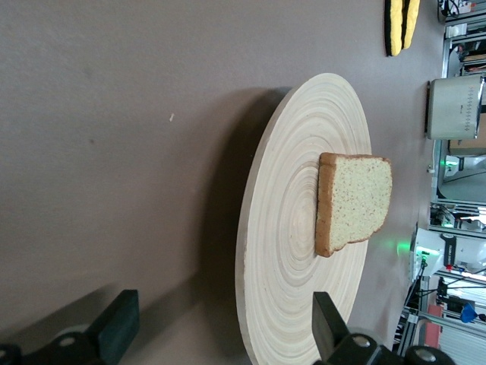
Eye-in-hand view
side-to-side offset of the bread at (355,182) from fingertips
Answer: With respect to the gripper tips, the lateral displacement of the bread at (355,182) is 0.138 metres right.
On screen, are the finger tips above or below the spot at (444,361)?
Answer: The finger tips appear above the spot at (444,361) in the shot.
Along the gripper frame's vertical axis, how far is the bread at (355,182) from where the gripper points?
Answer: Aligning the fingers with the bread at (355,182), as seen in the wrist camera, takes a vertical move of 0.050 metres up.
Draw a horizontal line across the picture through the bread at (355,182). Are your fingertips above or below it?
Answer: In the picture, the fingertips are below the bread at (355,182).
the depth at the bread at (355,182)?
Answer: From the lens, the bread at (355,182) is about 0.343 metres away.
